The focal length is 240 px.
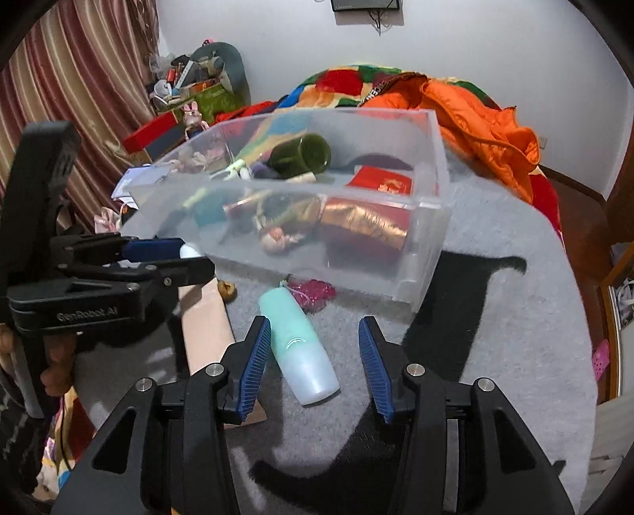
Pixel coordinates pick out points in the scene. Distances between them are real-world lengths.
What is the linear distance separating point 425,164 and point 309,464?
0.833ft

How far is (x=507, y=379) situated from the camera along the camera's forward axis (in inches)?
3.71

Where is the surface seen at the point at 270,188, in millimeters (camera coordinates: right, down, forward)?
(-20, -35, 112)

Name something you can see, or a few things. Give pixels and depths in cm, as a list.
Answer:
- pink beaded trinket (311, 291): 15.0 cm
- mint bottle (297, 345): 11.4 cm
- bin (277, 191): 11.1 cm
- orange jacket (495, 131): 31.1 cm

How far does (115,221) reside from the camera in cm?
64.9

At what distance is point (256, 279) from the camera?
0.172 m

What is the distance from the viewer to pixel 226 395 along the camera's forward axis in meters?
0.068

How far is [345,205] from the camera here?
0.103 meters

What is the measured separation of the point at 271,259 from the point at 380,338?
9.4 cm

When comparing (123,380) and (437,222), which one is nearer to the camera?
(437,222)

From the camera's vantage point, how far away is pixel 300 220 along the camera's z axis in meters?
0.122

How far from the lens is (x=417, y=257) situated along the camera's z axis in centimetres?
10.8

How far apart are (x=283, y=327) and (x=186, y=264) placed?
0.255ft

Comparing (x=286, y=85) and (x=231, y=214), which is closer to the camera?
(x=231, y=214)

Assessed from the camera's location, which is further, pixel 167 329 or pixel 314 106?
pixel 314 106

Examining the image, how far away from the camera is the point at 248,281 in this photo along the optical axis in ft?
0.562

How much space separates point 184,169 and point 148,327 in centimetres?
17.9

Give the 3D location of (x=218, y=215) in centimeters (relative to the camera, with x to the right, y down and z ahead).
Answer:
(-6.0, -3.0, 14.7)
